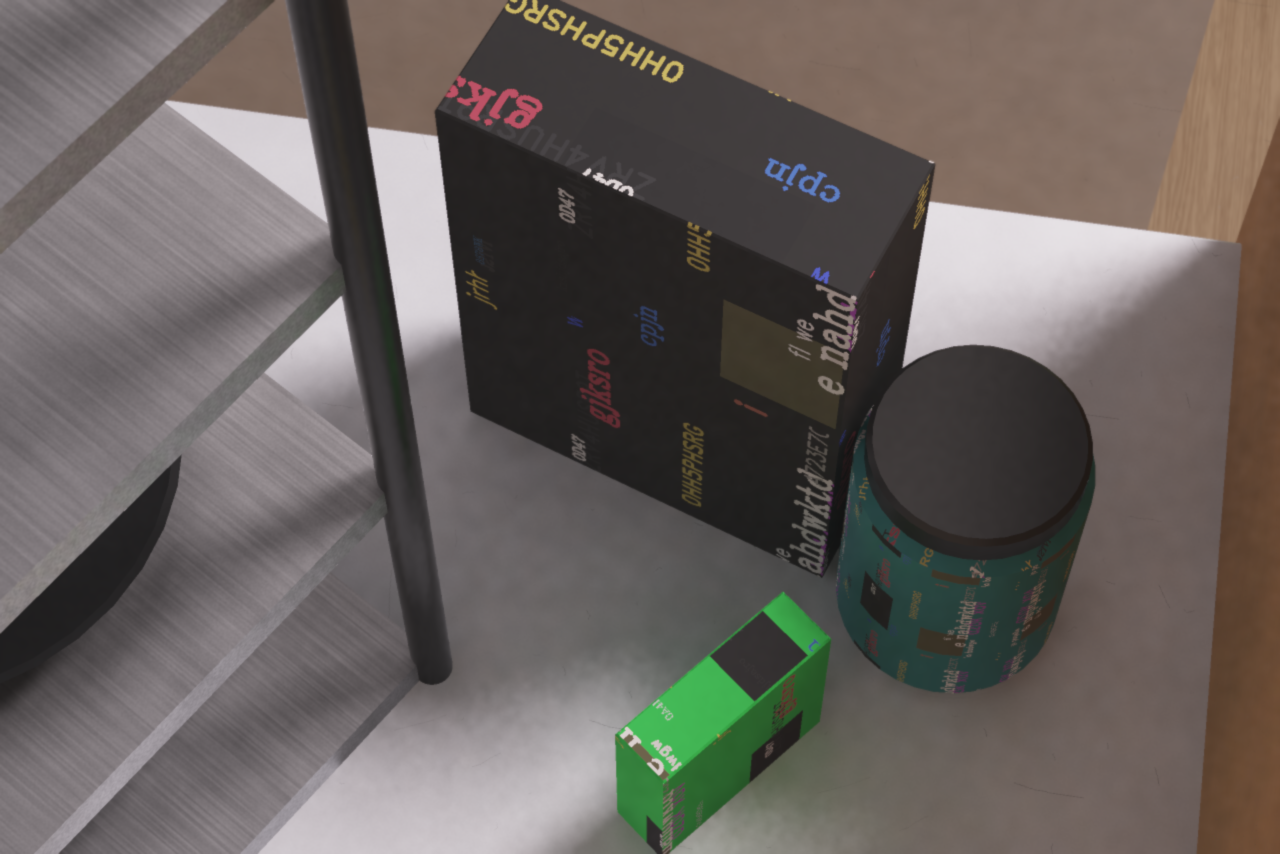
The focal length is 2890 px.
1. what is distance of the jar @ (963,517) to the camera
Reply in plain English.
The jar @ (963,517) has a depth from the camera of 97.1 cm.
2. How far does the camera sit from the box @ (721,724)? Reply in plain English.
In camera coordinates, the box @ (721,724) has a depth of 99.1 cm.
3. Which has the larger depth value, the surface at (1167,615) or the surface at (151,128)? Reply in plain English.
In this photo, of the surface at (1167,615) and the surface at (151,128), the more distant one is the surface at (1167,615).
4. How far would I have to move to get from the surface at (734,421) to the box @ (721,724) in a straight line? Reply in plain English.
Straight-line distance, the surface at (734,421) to the box @ (721,724): 11.0 cm.
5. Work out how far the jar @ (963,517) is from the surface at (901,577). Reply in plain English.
In the real scene, the jar @ (963,517) and the surface at (901,577) are separated by 4.3 cm, point to point.
